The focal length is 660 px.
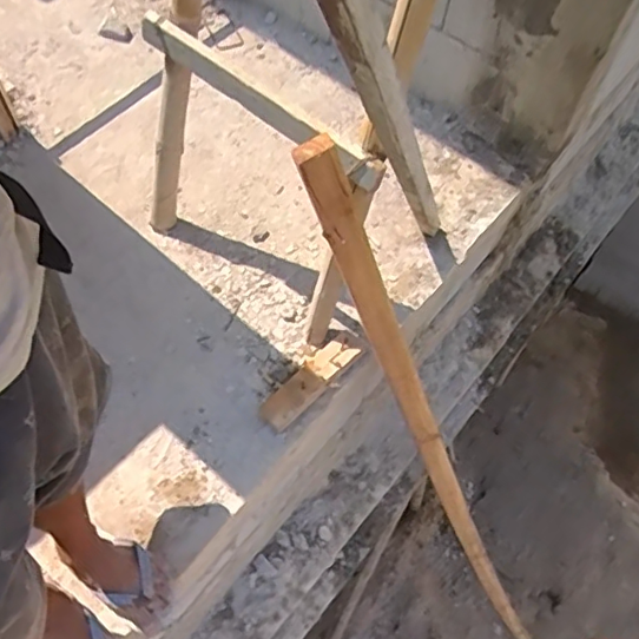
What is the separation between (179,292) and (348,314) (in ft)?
1.173

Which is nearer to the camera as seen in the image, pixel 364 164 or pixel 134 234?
pixel 364 164

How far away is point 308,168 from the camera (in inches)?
35.70

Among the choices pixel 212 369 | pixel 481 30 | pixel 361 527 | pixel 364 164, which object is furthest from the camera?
pixel 361 527

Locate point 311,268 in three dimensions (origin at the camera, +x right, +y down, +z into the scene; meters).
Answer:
(-0.017, -0.111, 1.417)

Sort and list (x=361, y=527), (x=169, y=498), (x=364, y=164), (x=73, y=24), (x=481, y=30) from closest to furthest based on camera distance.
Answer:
(x=364, y=164) → (x=169, y=498) → (x=481, y=30) → (x=361, y=527) → (x=73, y=24)

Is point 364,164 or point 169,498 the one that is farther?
point 169,498

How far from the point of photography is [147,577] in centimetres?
107.4

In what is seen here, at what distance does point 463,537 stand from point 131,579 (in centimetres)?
122.7

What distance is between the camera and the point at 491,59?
147.6 centimetres

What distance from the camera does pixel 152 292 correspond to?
4.523 feet

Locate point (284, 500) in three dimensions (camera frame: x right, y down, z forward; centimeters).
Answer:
(-7.5, 39.1, 141.9)

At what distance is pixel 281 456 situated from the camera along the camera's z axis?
1.220 m

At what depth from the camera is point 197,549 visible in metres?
1.128

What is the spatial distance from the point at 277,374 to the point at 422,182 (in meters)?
0.469

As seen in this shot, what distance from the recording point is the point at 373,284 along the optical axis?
108.1 cm

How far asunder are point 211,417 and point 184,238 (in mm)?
425

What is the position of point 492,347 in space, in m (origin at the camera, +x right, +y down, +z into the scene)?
(0.477, 0.076, 1.815)

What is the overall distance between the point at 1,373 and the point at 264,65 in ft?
4.700

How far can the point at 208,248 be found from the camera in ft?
4.744

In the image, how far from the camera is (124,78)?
1717 millimetres

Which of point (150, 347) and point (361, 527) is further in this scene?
point (361, 527)

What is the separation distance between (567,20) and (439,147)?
1.366 feet
